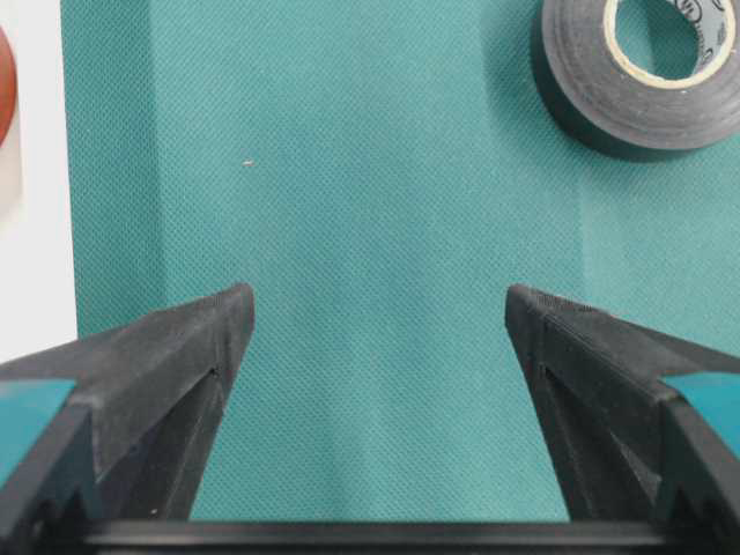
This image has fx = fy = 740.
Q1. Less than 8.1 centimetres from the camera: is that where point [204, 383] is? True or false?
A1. False

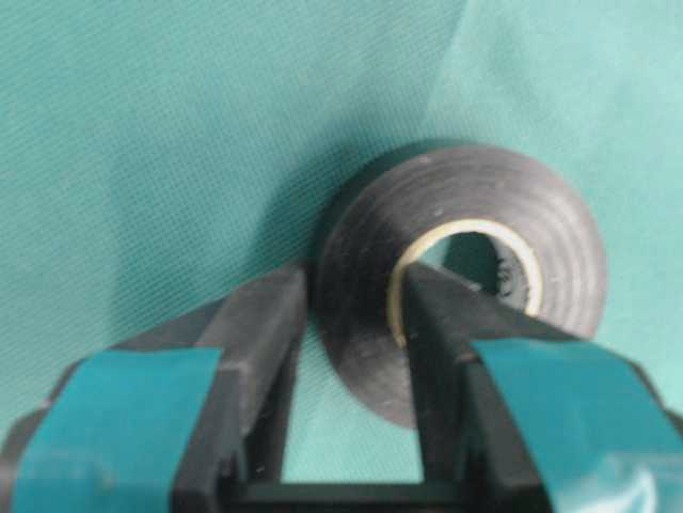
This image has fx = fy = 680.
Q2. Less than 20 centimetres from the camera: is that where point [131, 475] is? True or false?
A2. True

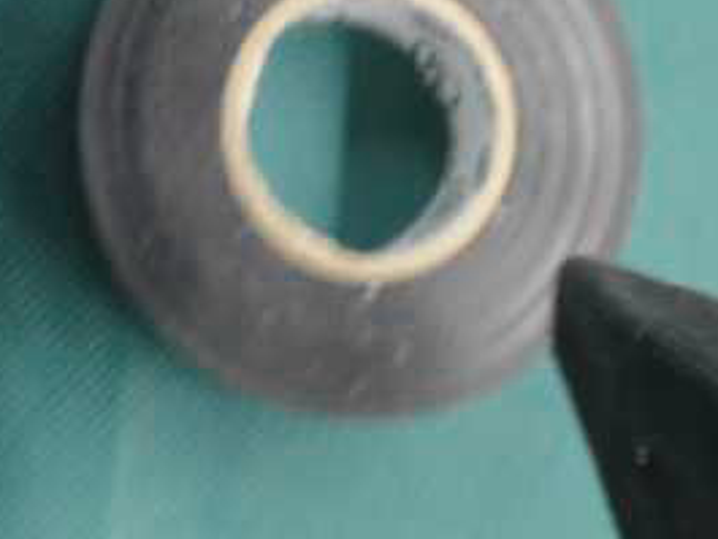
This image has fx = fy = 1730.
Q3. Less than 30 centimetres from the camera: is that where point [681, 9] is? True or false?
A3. True

